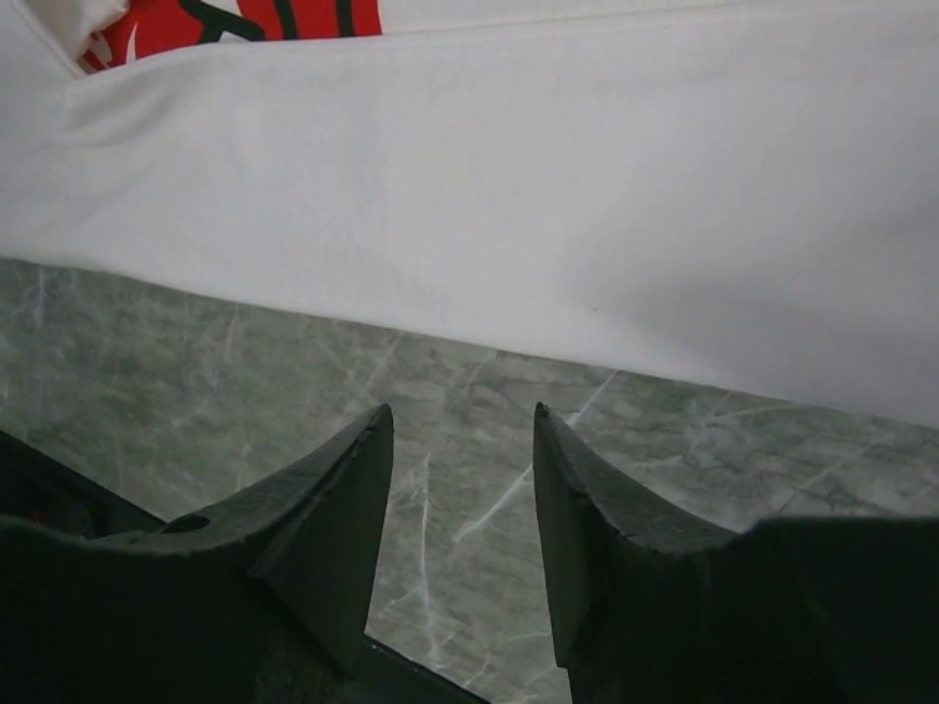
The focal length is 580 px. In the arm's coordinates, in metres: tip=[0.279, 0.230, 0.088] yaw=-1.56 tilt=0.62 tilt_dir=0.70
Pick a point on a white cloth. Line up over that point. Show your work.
White cloth: pixel (690, 194)
Going straight down, the gripper lands at: (553, 326)
Offset right in the picture ~ 0.042 m
Offset up in the picture ~ 0.050 m
Picture right, in the arm's axes = (cos(yaw), sin(yaw)) = (cos(-1.56), sin(-1.56)) = (0.011, -1.000)
Picture up, in the arm's axes = (-sin(yaw), cos(yaw)) = (1.000, 0.011)
Move = offset right * picture right + offset up * picture up = 0.042 * (0.011, -1.000) + 0.050 * (1.000, 0.011) = (0.050, -0.041) m
Goal = tip + move = (0.279, 0.230) + (0.050, -0.041) = (0.329, 0.189) m
Distance to move = sqrt(0.050**2 + (-0.041)**2) = 0.065 m
Lined up before the move (within 0.02 m)? 0.065 >= 0.02, so no
